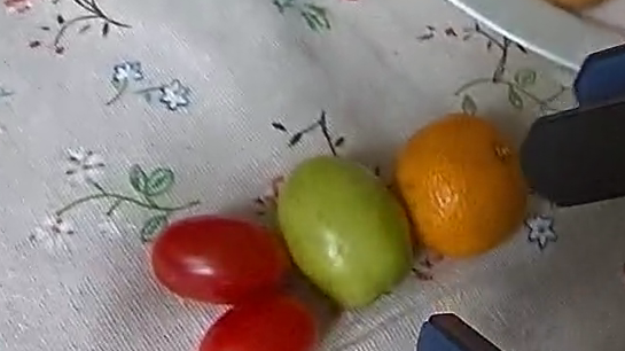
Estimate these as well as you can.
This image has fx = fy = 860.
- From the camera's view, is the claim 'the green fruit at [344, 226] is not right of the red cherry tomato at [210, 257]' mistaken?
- Yes
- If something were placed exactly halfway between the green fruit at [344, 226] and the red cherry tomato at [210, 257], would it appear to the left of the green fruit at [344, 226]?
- Yes
